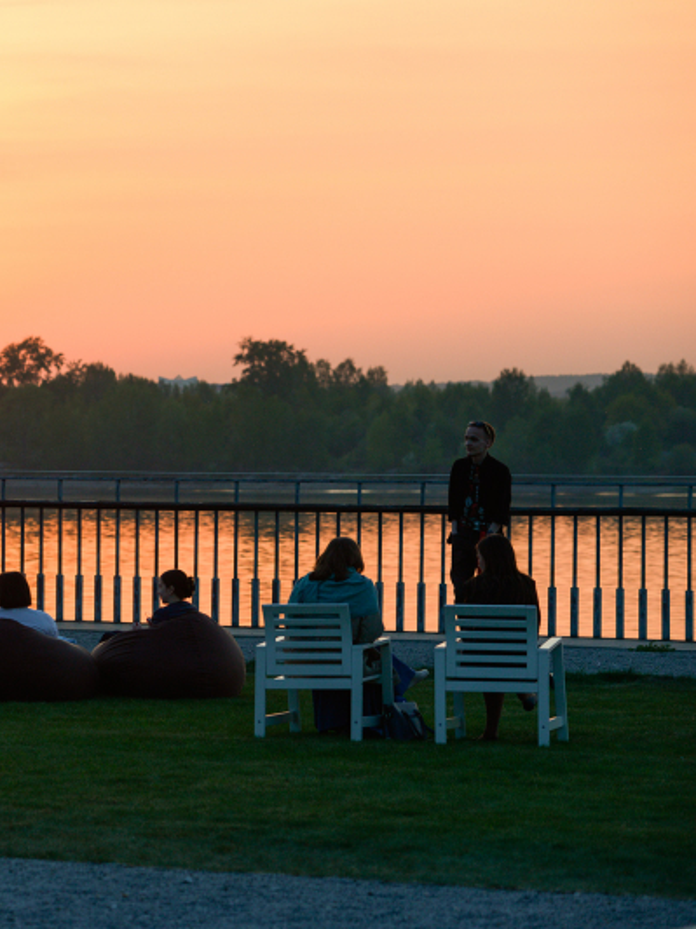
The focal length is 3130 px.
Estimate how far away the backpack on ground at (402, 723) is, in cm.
1525.0
